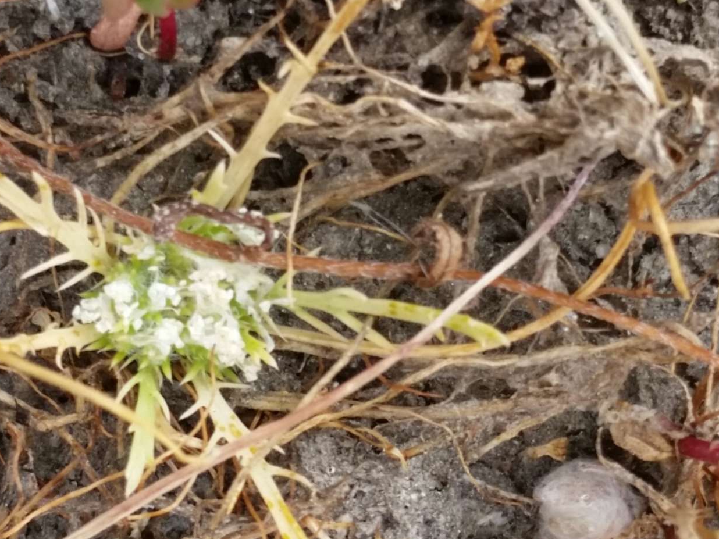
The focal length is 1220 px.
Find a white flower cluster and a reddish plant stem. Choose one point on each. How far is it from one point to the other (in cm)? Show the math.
White flower cluster: pixel (182, 309), depth: about 9.4 cm
Reddish plant stem: pixel (716, 453), depth: about 9.8 cm
Offset in the image plane: about 4.4 cm
Depth offset = 9.8 - 9.4 = 0.4 cm
Distance = sqrt(offset in the image plane^2 + depth offset^2) = sqrt(4.4^2 + 0.4^2) = 4.4 cm
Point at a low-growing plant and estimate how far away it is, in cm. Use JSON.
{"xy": [169, 328], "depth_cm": 9.4}
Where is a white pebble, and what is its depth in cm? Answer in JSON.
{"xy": [587, 516], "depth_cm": 10.4}
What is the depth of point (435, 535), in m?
0.108
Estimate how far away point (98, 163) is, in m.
0.099
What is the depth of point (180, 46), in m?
0.098
